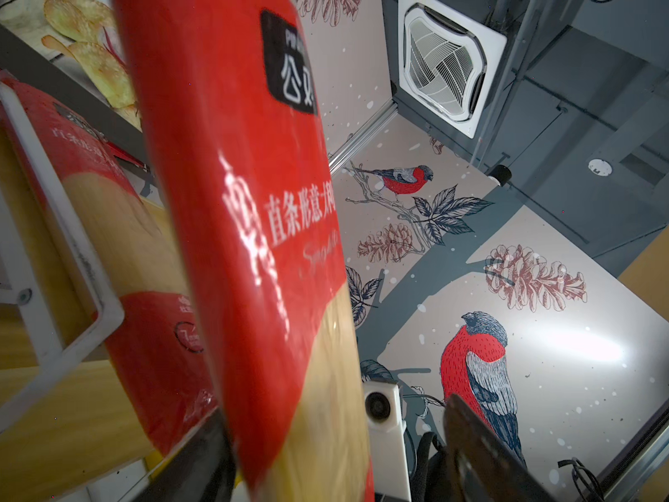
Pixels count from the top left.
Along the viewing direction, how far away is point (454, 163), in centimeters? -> 84.5
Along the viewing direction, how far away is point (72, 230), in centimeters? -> 15.3
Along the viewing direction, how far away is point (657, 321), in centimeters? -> 64.7
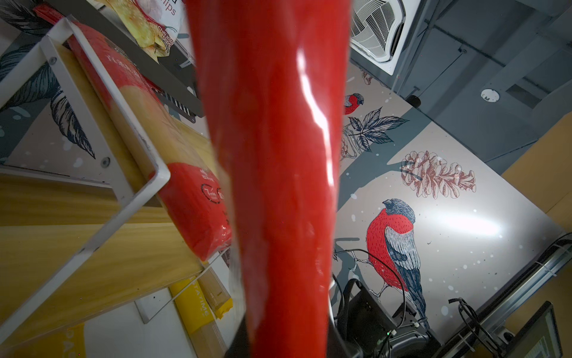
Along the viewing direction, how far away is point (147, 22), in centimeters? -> 34.9
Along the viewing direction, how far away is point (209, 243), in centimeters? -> 14.4
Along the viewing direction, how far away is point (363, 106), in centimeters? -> 83.3
